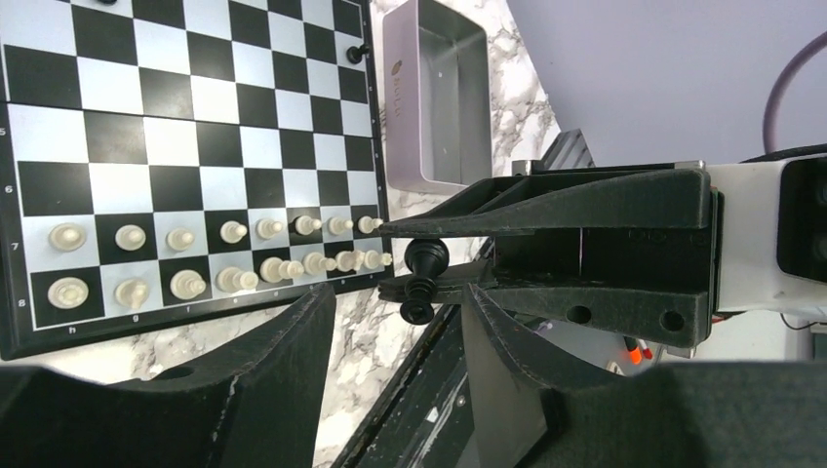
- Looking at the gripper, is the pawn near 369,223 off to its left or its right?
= left
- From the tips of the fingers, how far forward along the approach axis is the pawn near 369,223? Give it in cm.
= 18.4
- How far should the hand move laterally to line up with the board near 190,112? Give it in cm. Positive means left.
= 15.1
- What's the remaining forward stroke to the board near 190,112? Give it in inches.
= 7.0
